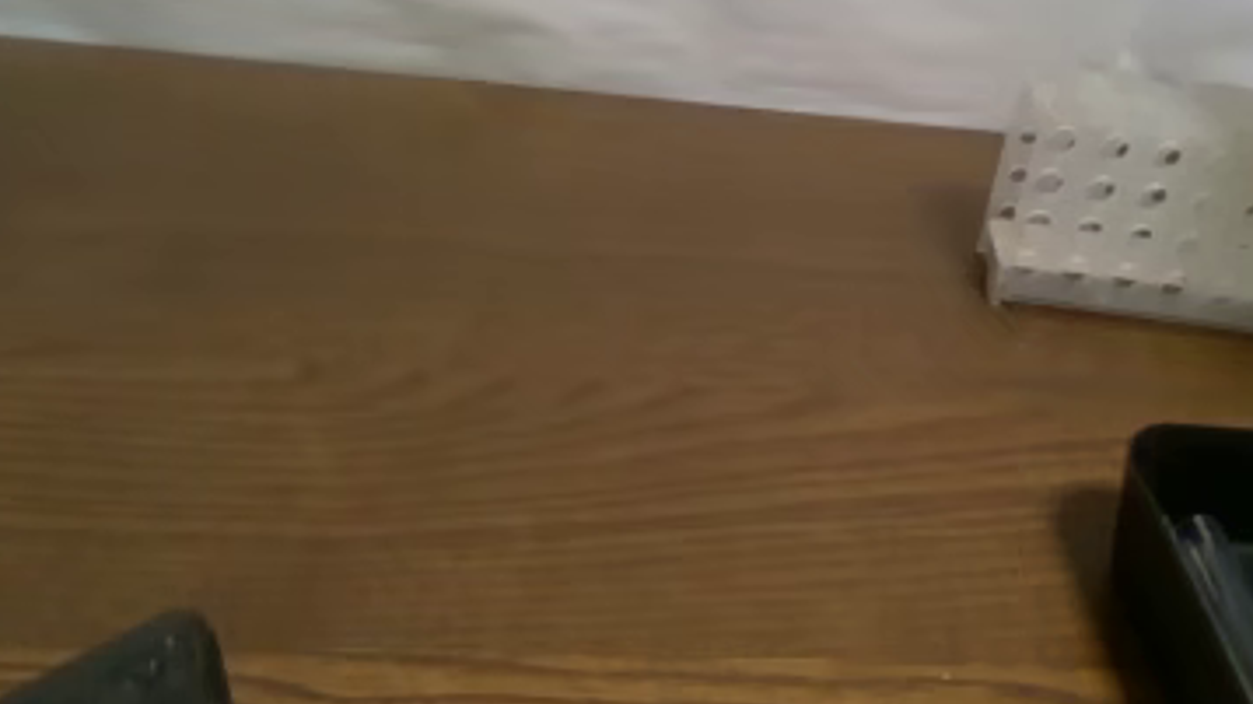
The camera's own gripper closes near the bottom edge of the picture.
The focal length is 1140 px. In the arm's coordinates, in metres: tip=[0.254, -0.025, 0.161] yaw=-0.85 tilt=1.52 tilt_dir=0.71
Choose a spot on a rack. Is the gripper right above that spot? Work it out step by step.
Rack: pixel (1212, 208)
Where the gripper would land: below the image
Error right in the image ~ 0.194 m
Error up in the image ~ 0.369 m
Image right, in the arm's axes = (cos(yaw), sin(yaw)) = (cos(-0.85), sin(-0.85)) = (0.660, -0.751)
Image up, in the arm's axes = (-sin(yaw), cos(yaw)) = (0.751, 0.660)
Move = error right * image right + error up * image up = 0.194 * (0.660, -0.751) + 0.369 * (0.751, 0.660) = (0.405, 0.098) m
New position = tip + move = (0.254, -0.025) + (0.405, 0.098) = (0.659, 0.073) m
Distance to move = sqrt(0.405**2 + 0.098**2) = 0.417 m
Lined up (within 0.02 m)? 0.417 >= 0.02, so no
